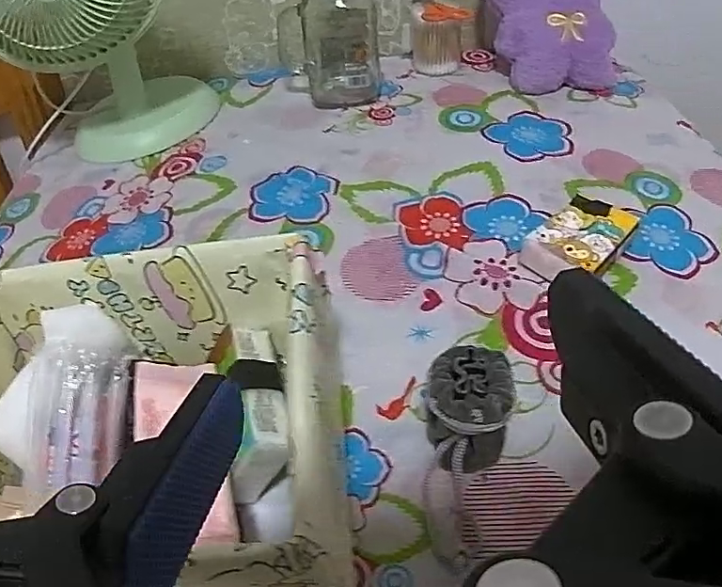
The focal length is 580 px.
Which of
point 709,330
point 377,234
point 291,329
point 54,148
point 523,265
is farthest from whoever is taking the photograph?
point 54,148

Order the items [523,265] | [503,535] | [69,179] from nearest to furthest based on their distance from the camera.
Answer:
1. [503,535]
2. [523,265]
3. [69,179]

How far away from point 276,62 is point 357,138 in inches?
9.22

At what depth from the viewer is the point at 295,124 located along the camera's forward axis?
0.56 m

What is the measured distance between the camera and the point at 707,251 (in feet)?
1.18

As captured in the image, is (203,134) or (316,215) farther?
(203,134)

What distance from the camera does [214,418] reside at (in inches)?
4.08

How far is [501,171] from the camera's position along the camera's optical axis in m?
0.46

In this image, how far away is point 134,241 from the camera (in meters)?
0.44

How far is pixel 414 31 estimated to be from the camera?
23.32 inches

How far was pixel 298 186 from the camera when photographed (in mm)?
469

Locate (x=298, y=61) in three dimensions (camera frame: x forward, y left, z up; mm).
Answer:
(677, 83, 284)

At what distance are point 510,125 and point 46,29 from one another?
43.5 cm

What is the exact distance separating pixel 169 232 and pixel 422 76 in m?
0.35

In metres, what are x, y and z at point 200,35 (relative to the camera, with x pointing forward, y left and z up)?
(0.644, 0.206, 0.309)

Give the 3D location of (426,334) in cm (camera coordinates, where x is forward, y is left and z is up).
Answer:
(34.2, -3.8, -2.4)

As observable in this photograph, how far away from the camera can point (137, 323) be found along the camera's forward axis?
11.11 inches

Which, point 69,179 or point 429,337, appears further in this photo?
point 69,179

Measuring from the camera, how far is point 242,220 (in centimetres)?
44.5

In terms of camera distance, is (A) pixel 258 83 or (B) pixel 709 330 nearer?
(B) pixel 709 330

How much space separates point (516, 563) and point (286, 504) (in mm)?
229

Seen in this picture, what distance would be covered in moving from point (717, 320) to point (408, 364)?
7.75 inches

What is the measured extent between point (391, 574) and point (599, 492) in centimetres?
20.9
